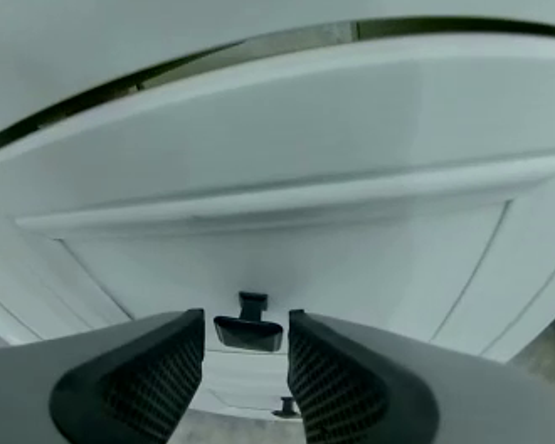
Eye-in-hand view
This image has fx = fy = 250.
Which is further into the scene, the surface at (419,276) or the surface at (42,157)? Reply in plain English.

The surface at (419,276), it's more distant.

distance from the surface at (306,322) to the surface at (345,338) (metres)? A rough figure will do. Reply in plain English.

It's about 0.02 m.

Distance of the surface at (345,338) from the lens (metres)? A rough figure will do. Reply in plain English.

Its depth is about 0.09 m.

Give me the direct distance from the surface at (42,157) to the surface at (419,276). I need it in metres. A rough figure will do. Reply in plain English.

0.16 m

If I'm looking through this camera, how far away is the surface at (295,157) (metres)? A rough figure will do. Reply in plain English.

Depth: 0.06 m.

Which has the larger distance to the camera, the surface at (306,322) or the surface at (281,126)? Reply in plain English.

The surface at (306,322) is the farther one.

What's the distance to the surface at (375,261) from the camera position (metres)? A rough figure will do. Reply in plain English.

Close to 0.09 m.

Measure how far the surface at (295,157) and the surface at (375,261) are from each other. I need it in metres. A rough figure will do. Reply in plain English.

It comes to 0.06 m.

